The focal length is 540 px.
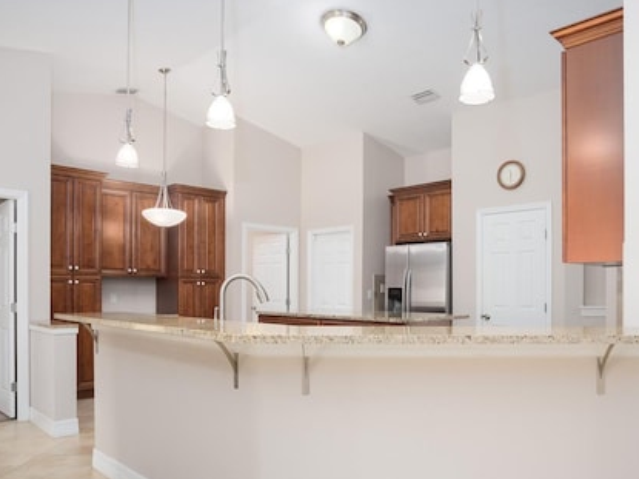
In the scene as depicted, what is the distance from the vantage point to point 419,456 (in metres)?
2.00

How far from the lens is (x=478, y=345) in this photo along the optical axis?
71.9 inches

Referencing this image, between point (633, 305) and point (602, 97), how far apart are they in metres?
0.94

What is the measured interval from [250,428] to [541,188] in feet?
12.8

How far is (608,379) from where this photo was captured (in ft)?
6.46

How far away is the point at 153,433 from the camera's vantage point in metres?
2.75

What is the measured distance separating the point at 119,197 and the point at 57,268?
1.03 metres

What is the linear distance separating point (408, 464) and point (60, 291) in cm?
431

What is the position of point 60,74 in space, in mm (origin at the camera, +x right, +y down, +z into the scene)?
(-2506, -1596, 5509)

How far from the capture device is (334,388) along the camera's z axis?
2.03m

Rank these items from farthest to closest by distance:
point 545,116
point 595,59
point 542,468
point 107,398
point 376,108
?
point 376,108, point 545,116, point 107,398, point 595,59, point 542,468

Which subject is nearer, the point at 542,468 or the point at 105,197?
the point at 542,468

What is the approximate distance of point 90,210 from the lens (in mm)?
5554

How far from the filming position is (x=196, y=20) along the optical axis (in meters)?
4.57

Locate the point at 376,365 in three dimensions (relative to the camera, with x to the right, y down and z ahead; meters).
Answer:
(0.22, 0.48, 2.02)

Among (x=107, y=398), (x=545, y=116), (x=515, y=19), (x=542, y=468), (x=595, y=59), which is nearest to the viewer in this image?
(x=542, y=468)

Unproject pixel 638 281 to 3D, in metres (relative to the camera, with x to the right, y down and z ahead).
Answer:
(1.28, 0.17, 2.09)

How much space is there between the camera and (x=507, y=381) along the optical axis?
198 centimetres

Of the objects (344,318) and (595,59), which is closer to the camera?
(595,59)

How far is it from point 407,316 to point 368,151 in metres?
2.63

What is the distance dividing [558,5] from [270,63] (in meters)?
2.71

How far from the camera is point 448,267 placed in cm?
574

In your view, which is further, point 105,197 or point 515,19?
point 105,197
